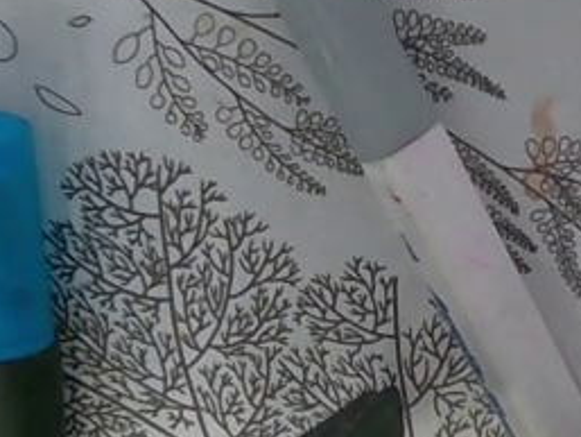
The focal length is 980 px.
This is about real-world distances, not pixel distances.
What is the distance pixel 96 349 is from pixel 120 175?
1.13 inches

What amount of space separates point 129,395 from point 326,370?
1.24 inches

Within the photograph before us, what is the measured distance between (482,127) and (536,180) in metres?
0.011

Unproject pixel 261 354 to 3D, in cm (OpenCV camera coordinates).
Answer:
(-0.4, 2.1, 15.5)

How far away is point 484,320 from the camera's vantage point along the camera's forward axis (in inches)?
5.53

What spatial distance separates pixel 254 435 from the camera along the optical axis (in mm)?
160

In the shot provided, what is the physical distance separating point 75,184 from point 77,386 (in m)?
0.033

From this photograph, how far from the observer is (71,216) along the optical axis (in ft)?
0.509

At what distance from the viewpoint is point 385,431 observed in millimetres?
142

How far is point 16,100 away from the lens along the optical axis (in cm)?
15.1

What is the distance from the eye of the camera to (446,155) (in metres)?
0.136

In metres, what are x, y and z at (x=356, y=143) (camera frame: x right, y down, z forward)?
(0.009, -0.010, 0.137)

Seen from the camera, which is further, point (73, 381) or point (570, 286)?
point (73, 381)

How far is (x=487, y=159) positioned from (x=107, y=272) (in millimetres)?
60

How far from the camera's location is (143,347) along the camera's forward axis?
0.160m

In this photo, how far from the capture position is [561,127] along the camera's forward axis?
0.440ft

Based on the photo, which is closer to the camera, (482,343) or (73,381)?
(482,343)

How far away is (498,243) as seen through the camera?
0.138 meters

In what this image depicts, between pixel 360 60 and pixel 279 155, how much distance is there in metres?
0.020

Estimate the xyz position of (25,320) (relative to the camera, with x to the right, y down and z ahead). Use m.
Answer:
(-0.035, 0.015, 0.148)
